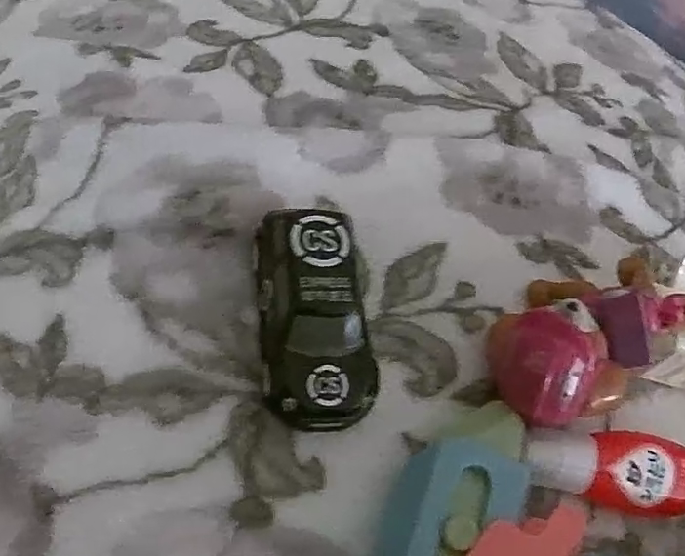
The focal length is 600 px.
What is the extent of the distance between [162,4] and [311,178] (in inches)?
5.75

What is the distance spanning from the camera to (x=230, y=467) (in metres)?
0.164

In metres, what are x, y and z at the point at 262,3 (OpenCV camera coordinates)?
(-0.036, -0.148, 0.294)

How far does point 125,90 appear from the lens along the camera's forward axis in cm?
23.9

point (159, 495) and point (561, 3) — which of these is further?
point (561, 3)

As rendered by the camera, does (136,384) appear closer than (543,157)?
Yes

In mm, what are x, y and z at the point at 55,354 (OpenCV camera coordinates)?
(-89, 21, 171)

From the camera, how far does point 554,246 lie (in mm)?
240

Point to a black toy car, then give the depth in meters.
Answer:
(315, 320), 0.170 meters

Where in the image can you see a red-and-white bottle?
(643, 482)

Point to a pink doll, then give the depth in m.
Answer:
(545, 363), 0.170 m

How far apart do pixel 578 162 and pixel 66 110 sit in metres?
0.221

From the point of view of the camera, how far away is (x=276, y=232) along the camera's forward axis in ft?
0.606

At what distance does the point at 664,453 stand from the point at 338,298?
121mm

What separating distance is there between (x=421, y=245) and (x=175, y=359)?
0.323 feet

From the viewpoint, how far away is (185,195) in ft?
0.686

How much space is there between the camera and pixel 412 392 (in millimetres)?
190

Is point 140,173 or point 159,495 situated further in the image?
point 140,173

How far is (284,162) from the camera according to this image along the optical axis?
0.220 metres

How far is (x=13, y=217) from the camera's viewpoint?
0.640ft
